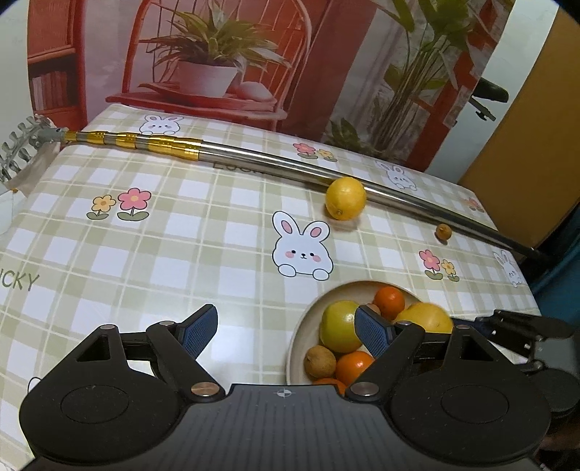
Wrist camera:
Of the statements the tiny orange fruit at pixel column 353, row 363 is nearer or the lemon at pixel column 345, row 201 is nearer, regarding closeness to the lens, which one holds? Return JSON. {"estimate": "the tiny orange fruit is nearer"}
In a depth map from this camera where larger values mean farther, would the lemon have a larger value than the tiny orange fruit at pixel column 353, row 363? Return JSON. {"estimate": "yes"}
If you slide a sheet of paper down over the printed photo from its top edge, which of the tiny orange fruit at pixel column 353, row 363 or the lemon gets hidden first? Return JSON. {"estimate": "the lemon"}
